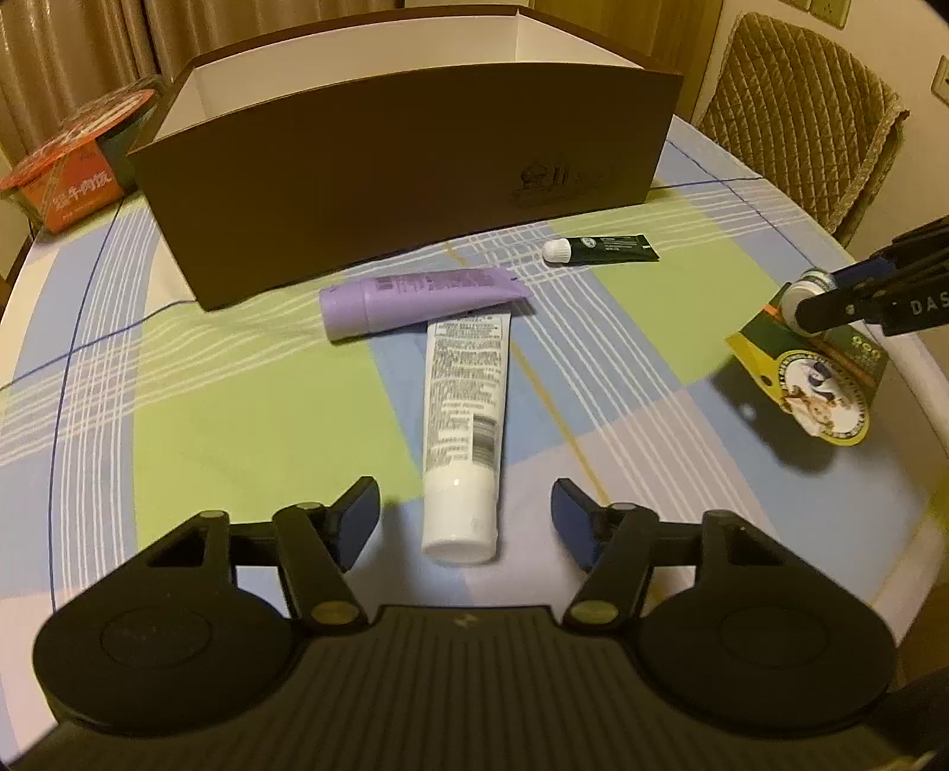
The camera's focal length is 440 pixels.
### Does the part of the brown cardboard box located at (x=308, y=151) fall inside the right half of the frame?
No.

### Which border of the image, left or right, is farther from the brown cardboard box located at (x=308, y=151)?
Right.

